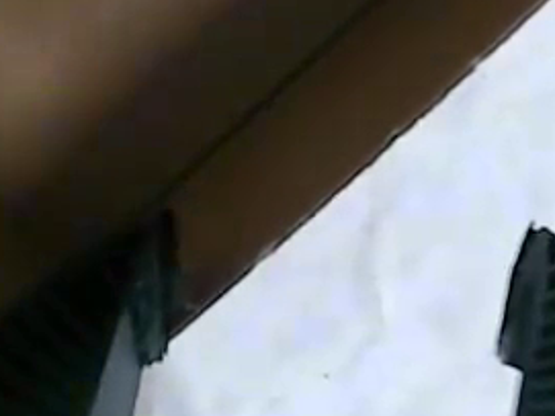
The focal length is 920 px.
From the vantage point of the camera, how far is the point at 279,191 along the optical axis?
0.135 meters

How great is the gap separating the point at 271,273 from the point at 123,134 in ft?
0.126

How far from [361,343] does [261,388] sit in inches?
0.83

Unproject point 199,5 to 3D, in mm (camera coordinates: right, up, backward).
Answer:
(-14, 35, -159)

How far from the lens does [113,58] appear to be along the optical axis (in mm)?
158

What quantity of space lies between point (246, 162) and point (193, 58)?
24 millimetres

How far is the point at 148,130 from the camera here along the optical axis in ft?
0.531

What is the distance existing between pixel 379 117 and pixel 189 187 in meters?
0.042

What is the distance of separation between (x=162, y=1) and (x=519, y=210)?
3.13 inches

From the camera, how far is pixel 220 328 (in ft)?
0.573

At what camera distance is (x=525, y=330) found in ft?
0.356

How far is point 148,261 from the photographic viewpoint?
12.4cm

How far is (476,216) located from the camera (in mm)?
180

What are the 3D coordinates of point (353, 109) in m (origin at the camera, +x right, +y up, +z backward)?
(0.011, 0.015, -0.139)

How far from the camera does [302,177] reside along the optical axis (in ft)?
0.437

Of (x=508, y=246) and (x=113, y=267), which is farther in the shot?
(x=508, y=246)

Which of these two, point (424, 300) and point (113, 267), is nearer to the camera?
point (113, 267)

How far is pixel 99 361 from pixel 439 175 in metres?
0.090

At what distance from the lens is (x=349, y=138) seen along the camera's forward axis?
0.436ft

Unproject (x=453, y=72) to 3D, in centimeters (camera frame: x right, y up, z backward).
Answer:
(2.4, 1.9, -12.7)

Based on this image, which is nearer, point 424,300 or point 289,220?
point 289,220
